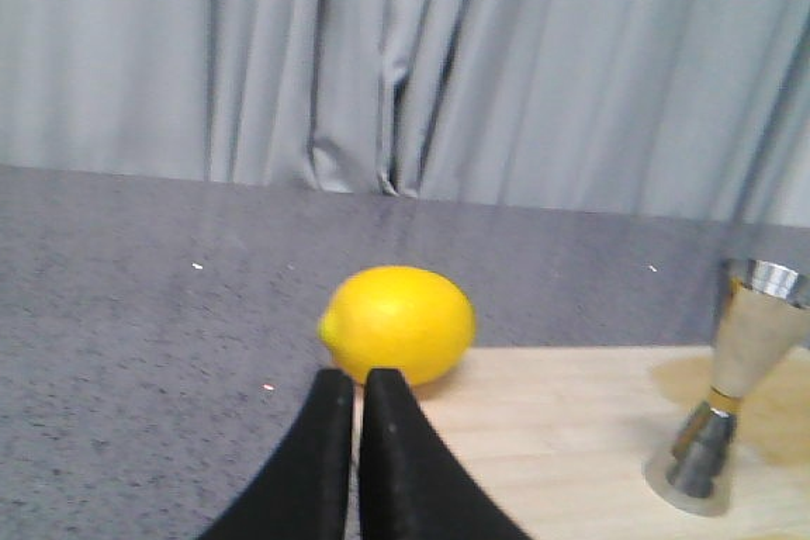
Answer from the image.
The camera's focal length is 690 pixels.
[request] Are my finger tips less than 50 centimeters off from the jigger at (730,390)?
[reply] Yes
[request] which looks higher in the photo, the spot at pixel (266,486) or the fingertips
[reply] The fingertips are higher in the photo.
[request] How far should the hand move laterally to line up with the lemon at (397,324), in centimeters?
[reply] Should be 2.1 centimeters right.
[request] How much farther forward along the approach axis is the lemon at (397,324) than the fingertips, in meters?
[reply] Something like 0.205 meters.
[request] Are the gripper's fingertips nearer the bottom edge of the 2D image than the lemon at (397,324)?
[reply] Yes.
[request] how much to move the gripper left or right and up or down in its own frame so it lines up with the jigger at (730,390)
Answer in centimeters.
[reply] It's 16.8 centimeters right and 10.9 centimeters down in the gripper's frame.
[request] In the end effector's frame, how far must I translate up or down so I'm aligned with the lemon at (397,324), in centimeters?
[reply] The up/down move of the end effector in its own frame that lines it up with the lemon at (397,324) is 9.6 centimeters down.
